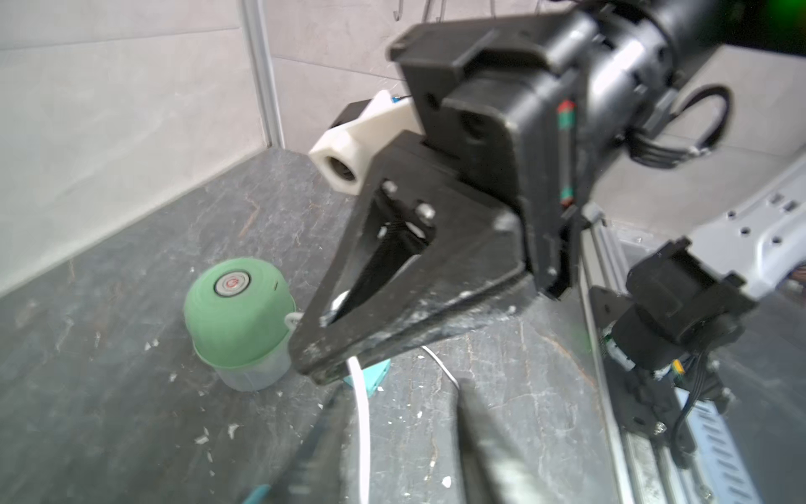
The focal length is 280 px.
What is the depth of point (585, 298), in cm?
42.9
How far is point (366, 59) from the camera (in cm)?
57.3
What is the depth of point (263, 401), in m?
0.283
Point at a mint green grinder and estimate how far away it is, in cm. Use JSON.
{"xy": [235, 314], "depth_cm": 23.0}
